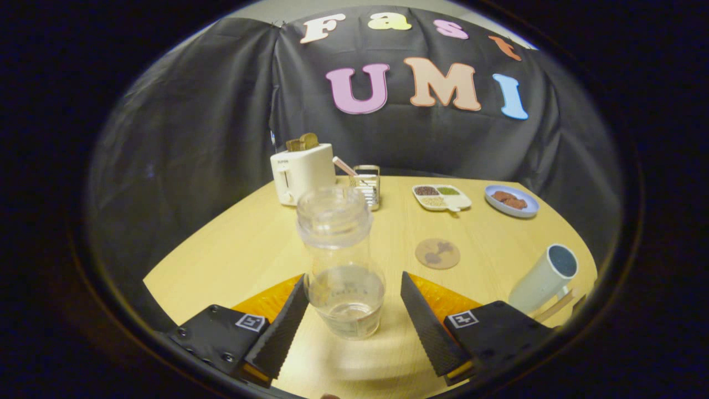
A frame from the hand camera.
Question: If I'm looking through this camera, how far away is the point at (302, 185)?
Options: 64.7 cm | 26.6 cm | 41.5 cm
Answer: 41.5 cm

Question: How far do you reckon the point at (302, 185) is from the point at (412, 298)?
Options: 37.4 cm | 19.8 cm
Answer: 37.4 cm

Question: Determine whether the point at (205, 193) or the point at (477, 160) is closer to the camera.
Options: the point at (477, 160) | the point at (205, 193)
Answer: the point at (205, 193)

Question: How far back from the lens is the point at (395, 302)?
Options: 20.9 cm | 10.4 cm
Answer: 20.9 cm

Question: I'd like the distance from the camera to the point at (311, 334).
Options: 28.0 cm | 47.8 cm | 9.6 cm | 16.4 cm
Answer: 16.4 cm

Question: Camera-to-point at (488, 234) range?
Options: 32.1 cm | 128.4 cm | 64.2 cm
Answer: 32.1 cm

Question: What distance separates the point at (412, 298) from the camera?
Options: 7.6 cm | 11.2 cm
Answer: 11.2 cm

